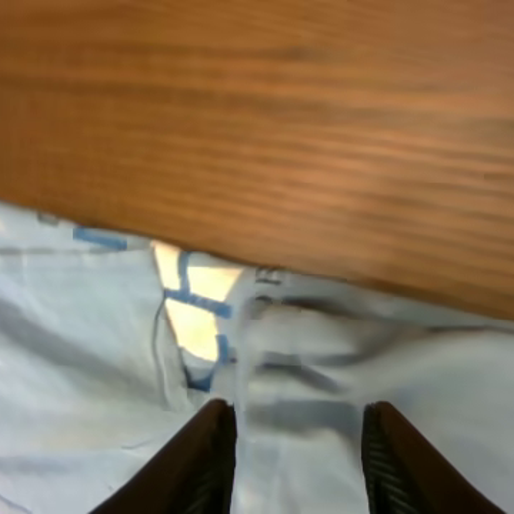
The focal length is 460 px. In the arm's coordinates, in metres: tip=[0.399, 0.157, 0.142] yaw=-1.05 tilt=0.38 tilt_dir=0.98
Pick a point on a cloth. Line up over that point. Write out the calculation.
Cloth: pixel (52, 334)
Going straight down, the gripper lands at: (347, 298)
Gap right in the image ≈ -0.166 m
Gap up in the image ≈ -0.027 m
Image right, in the arm's axes = (cos(yaw), sin(yaw)) = (cos(-1.05), sin(-1.05)) = (0.498, -0.867)
Image up, in the arm's axes = (-sin(yaw), cos(yaw)) = (0.867, 0.498)
Move = gap right * image right + gap up * image up = -0.166 * (0.498, -0.867) + (-0.027) * (0.867, 0.498) = (-0.106, 0.130) m
Target = tip + move = (0.399, 0.157) + (-0.106, 0.130) = (0.293, 0.287) m
Length of the move = sqrt((-0.106)^2 + 0.130^2) = 0.168 m
Already lined up (within 0.02 m)? 0.168 >= 0.02, so no
